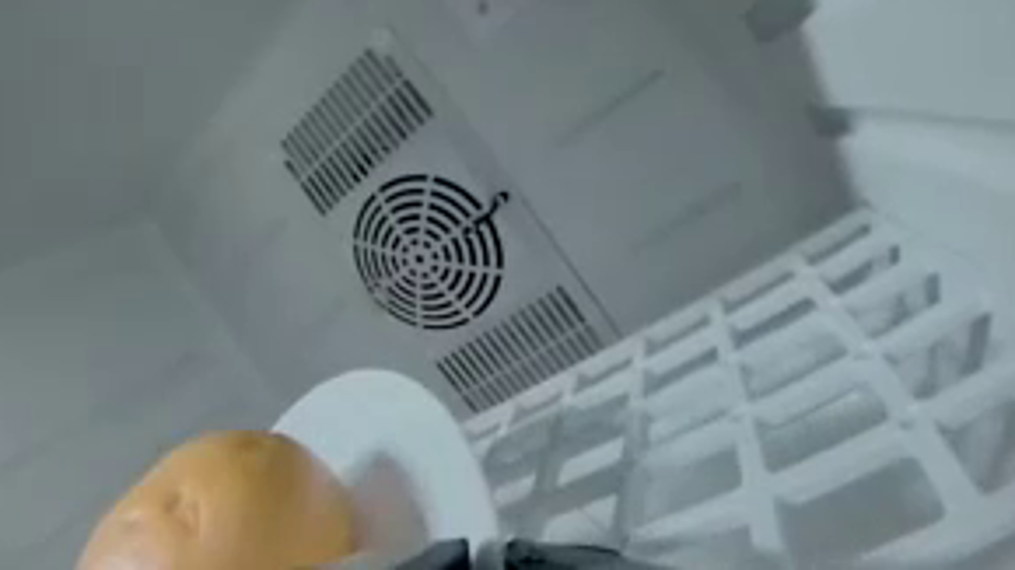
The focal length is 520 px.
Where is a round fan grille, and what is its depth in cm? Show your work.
Location: (428, 250)
Opposite edges: (428, 176), (428, 326)
Size in the image = 326 - 176 = 150 px
Real size ≈ 7.6 cm
Depth = focal length * real size / size in the image = 520 * 7.6 / 150 = 26.3 cm
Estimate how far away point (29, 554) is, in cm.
18.7
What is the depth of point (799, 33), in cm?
13.0
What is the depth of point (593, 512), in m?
0.136
